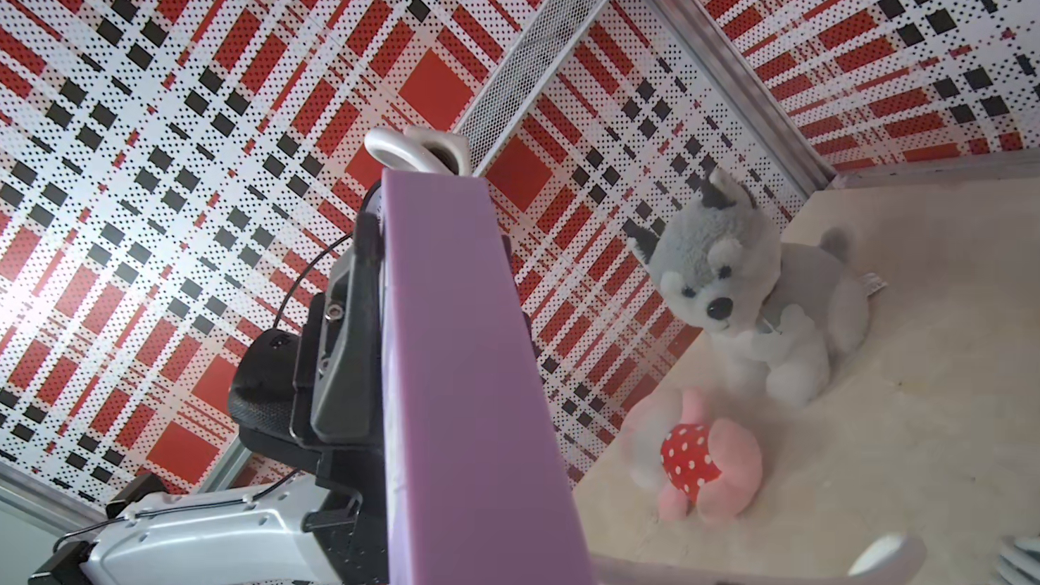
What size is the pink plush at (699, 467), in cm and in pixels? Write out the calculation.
Real size ≈ 15.2 cm
Endpoints: (650, 395), (734, 517)
Size in the image = √((734 − 650)² + (517 − 395)²) = 148 px
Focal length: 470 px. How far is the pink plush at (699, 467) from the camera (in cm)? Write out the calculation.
Depth = focal length × real size ÷ size in the image = 470 × 15.2 ÷ 148 = 48.3 cm
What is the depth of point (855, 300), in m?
0.462
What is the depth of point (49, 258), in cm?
58.5
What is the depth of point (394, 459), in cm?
9.7
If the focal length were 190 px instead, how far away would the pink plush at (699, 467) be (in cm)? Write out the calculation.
Depth = focal length × real size ÷ size in the image = 190 × 15.2 ÷ 148 = 19.5 cm
